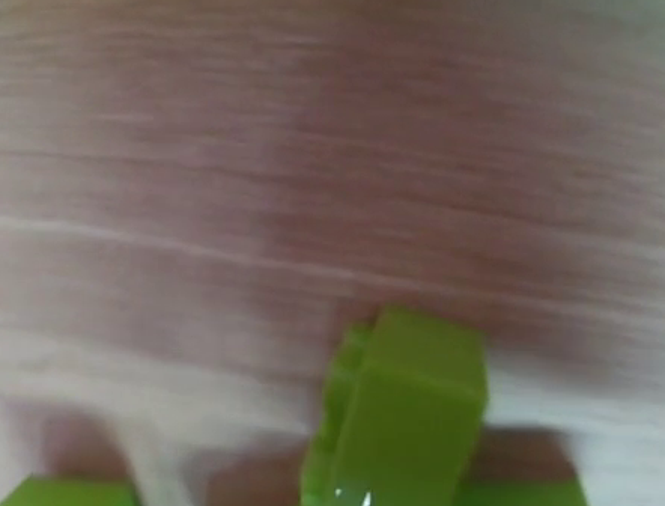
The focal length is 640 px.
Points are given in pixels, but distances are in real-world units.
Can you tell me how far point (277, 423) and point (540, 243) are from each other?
0.06m

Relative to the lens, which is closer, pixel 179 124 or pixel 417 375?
pixel 417 375

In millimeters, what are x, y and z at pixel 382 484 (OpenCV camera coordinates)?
(8, 37, 96)

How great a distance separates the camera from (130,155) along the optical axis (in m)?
0.12

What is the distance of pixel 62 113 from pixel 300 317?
67mm

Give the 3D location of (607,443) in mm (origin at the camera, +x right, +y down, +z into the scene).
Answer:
(56, 38, 116)

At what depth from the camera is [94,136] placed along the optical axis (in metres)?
0.12

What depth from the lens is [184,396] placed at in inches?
5.15

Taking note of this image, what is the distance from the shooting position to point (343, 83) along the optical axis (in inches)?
4.41

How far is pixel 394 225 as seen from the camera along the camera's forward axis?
0.12m

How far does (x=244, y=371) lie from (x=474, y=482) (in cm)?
5.3

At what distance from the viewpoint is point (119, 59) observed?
11.8 centimetres

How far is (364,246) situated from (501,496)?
57mm

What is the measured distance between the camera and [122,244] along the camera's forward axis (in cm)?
12.6

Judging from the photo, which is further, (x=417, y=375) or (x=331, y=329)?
(x=331, y=329)

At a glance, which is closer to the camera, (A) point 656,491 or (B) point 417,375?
(B) point 417,375

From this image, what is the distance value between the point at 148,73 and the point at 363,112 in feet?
0.14

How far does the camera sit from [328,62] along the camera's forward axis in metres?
0.11

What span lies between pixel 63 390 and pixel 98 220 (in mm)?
43

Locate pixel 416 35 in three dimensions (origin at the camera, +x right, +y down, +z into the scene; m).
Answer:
(0.014, -0.039, 0.108)

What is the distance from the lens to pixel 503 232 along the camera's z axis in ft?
0.37
